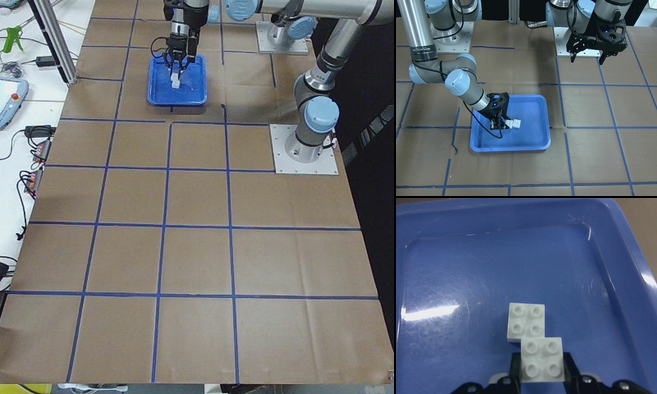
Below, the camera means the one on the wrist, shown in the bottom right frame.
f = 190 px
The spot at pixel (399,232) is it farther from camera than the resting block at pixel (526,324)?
Yep.
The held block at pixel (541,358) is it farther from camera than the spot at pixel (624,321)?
Nope.
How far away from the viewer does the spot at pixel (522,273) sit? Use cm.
20.7 centimetres.
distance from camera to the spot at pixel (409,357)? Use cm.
16.8 centimetres.
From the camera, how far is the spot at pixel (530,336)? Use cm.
16.3 centimetres.
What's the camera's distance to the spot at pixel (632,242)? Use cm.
18.9 centimetres.
